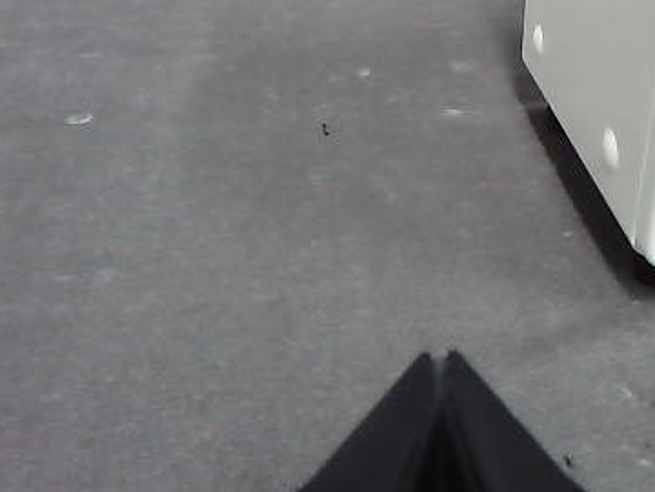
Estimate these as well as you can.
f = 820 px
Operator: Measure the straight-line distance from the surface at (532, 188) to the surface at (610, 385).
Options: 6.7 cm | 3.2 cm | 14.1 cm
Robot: 14.1 cm
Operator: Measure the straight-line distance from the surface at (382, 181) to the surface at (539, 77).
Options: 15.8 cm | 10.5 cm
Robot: 10.5 cm
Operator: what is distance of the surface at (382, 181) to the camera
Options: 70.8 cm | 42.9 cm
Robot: 42.9 cm
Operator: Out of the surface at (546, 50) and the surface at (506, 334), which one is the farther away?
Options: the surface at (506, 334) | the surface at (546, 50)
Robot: the surface at (546, 50)
